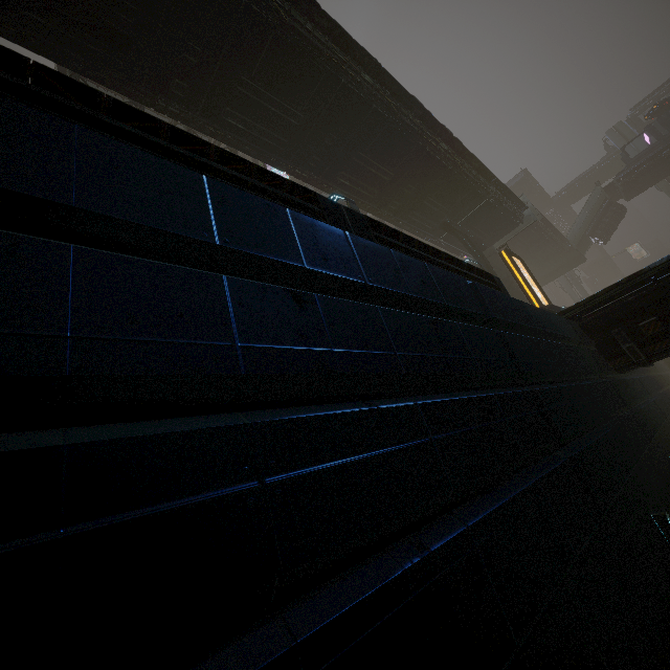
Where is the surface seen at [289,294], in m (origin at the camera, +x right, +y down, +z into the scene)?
(-0.33, -0.29, 2.43)

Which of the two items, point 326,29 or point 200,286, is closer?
point 200,286

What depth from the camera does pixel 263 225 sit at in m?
2.65

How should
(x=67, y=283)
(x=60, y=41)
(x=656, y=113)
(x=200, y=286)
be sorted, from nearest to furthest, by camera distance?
(x=67, y=283)
(x=200, y=286)
(x=60, y=41)
(x=656, y=113)

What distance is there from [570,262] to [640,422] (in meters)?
41.9

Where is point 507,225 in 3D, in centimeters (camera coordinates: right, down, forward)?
(1301, -827, 2531)

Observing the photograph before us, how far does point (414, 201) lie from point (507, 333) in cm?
1688

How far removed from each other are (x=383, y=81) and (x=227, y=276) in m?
16.1

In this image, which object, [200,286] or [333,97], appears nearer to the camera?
[200,286]

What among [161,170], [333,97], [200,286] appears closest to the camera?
[200,286]

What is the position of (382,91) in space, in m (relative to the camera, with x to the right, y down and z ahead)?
(2.01, -10.27, 14.13)

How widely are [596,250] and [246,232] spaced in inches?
3765

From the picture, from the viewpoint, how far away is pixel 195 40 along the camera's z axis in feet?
34.8

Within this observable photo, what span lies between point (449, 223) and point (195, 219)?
22305 mm

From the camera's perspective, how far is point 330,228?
3.32m

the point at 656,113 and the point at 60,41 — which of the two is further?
the point at 656,113

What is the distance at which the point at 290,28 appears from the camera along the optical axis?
36.2ft

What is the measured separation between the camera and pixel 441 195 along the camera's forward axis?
20219mm

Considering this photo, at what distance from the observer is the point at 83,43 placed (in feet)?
32.5

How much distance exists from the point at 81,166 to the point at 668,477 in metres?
12.4

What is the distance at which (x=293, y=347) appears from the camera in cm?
219

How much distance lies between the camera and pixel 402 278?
3801 mm

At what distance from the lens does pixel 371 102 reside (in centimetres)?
1399
